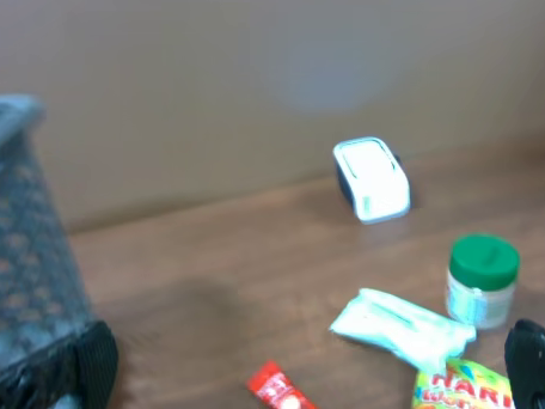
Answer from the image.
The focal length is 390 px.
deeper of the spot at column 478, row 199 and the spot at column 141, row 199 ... The spot at column 141, row 199.
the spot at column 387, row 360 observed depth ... 15.2 inches.
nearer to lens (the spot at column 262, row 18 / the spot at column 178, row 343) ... The spot at column 178, row 343.
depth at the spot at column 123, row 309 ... 20.7 inches.
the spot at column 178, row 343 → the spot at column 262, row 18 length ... 18.4 inches.
